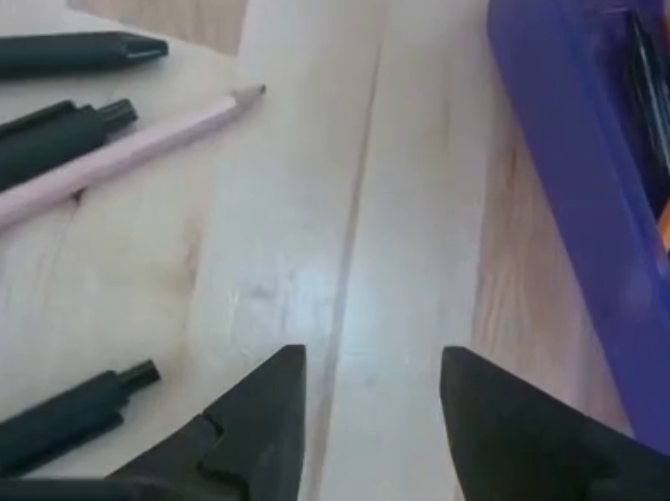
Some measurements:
The range from the camera to the pencil at (x=33, y=197) is 14 cm.
The range from the camera to the purple supply box at (x=562, y=2) is 15 cm.
The range from the camera to the black pen at (x=77, y=415) is 13 cm.
To center on the black pen at (x=77, y=415), the arm must translate left.
In the wrist view, the vertical jog that puts the tool tip in line with the purple supply box at (x=562, y=2) is 7 cm up.
The pencil at (x=33, y=197) lies to the gripper's left.
